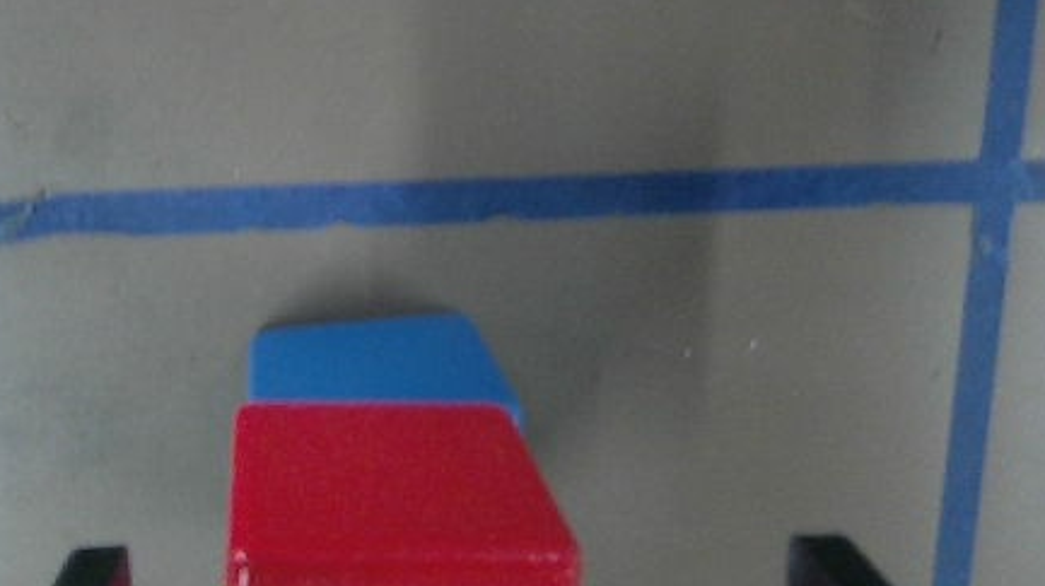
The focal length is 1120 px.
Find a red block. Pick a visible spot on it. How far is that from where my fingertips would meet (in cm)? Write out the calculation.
Where the fingertips would meet: at (451, 567), depth: about 16.0 cm
Red block: at (404, 551), depth: about 15.0 cm
Forward = object depth - fingertip depth = 15.0 - 16.0 = -1.0 cm
Right of the fingertips: about -0.7 cm
Down from the fingertips: about -0.6 cm
Straight-line distance = sqrt(forward^2 + right^2 + down^2) = sqrt((-1.0)^2 + (-0.7)^2 + (-0.6)^2) = 1.4 cm
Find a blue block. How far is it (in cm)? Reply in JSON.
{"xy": [404, 358], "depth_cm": 22.3}
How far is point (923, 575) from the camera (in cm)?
27.3
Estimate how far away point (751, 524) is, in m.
0.27
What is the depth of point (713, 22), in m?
0.24
